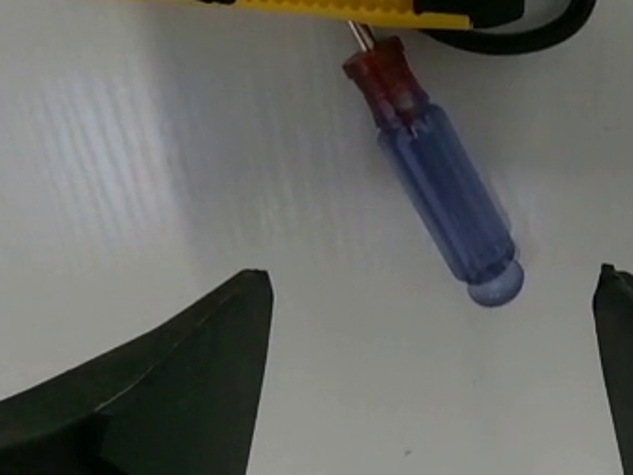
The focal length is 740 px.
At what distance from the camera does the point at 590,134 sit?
17.4 cm

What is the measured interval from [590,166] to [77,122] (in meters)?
0.13

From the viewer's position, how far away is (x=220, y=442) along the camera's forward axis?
0.403 ft

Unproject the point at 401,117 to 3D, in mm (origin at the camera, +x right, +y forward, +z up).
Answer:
(20, 169, 28)

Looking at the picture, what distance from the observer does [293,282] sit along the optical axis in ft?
0.67

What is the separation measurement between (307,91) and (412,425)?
104 mm

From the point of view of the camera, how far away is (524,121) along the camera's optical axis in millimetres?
175

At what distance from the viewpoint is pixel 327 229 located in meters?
0.20

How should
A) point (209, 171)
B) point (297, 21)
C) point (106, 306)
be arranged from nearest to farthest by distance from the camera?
1. point (297, 21)
2. point (209, 171)
3. point (106, 306)

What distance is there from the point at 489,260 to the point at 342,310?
0.04m

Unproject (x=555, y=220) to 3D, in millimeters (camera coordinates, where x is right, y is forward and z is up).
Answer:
(62, 185, 4)

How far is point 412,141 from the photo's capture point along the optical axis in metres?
0.17

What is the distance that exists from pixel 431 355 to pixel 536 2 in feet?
0.33

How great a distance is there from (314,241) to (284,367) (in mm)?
41

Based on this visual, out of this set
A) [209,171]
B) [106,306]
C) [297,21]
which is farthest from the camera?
[106,306]

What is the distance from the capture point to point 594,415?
21.1 centimetres

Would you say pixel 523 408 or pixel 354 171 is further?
pixel 523 408

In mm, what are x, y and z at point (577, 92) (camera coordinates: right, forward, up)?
(63, 170, 35)

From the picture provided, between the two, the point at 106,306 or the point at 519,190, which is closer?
the point at 519,190

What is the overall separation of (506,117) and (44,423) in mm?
127

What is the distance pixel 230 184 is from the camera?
194 mm

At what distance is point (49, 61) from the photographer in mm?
186

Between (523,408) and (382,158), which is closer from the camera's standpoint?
(382,158)
